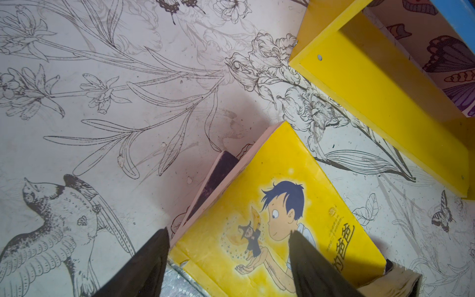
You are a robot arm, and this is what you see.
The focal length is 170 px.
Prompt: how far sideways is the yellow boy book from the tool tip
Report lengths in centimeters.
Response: right by 4.6

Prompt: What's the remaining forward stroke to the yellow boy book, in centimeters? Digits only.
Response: 5.6

